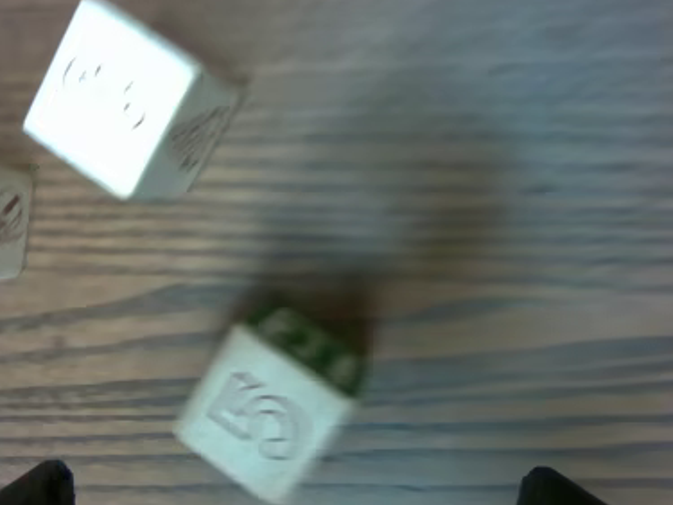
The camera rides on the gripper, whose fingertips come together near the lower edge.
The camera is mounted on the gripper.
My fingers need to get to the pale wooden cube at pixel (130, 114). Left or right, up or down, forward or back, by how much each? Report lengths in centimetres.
Travel 3.7 centimetres to the left, 5.3 centimetres up and 4.9 centimetres forward.
